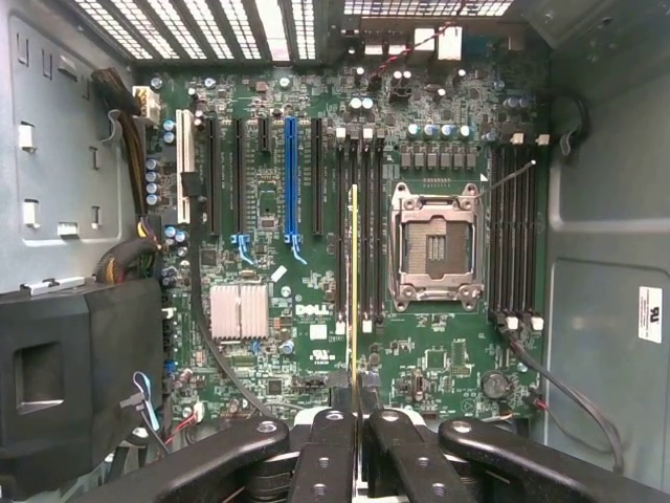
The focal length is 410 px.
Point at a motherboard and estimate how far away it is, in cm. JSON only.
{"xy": [336, 140], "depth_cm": 31.5}
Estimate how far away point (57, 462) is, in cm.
20.9
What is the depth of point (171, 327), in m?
0.329
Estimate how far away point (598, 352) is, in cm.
27.6
